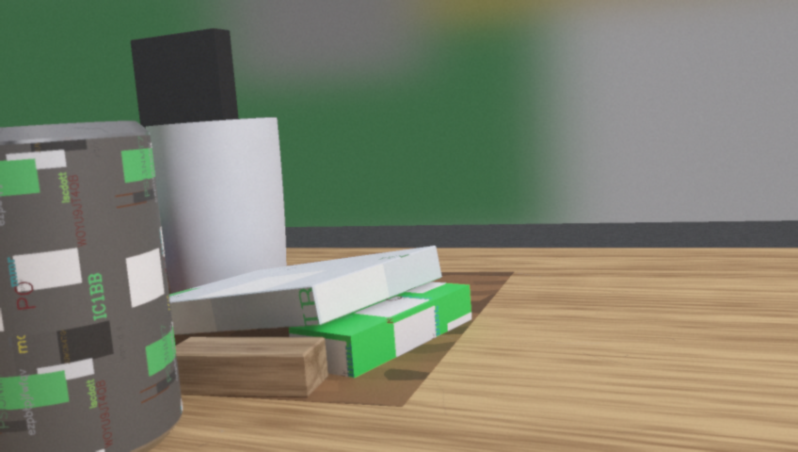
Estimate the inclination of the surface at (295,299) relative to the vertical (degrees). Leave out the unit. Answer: 0
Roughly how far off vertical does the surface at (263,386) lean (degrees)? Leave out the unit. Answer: 0
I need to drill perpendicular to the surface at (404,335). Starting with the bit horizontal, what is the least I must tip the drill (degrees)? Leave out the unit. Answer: 0
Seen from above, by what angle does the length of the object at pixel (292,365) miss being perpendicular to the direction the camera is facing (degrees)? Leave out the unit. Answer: 14
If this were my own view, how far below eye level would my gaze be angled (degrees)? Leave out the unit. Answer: 8
